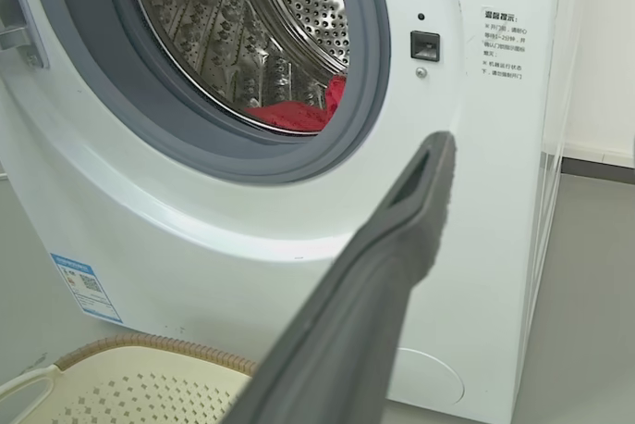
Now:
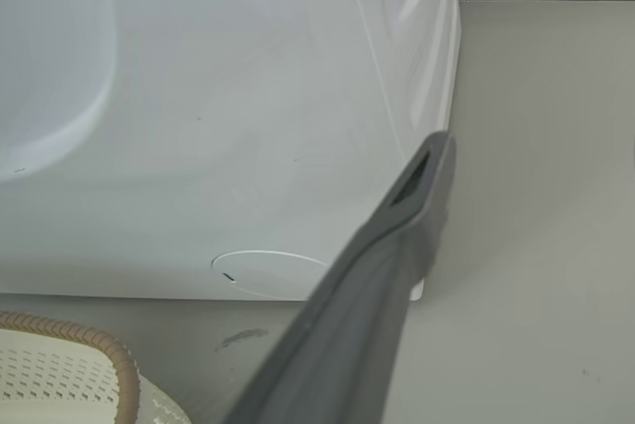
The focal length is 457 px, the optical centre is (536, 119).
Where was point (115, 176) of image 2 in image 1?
hidden
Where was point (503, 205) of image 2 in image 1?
[580, 359]
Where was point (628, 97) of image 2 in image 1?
out of view
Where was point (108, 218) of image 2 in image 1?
hidden
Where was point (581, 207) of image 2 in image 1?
out of view
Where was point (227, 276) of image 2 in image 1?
hidden
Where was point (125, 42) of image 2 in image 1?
hidden
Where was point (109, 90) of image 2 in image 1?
hidden
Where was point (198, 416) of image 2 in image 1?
out of view
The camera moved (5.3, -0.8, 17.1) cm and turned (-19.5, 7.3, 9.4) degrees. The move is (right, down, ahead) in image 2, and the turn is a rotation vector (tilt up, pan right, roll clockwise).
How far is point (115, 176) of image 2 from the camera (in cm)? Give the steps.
Match in image 1: hidden, so can't triangulate
Estimated depth ≈ 28.7 cm
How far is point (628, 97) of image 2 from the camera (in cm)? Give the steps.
Match in image 1: out of view, so can't triangulate
Estimated depth ≈ 70.4 cm
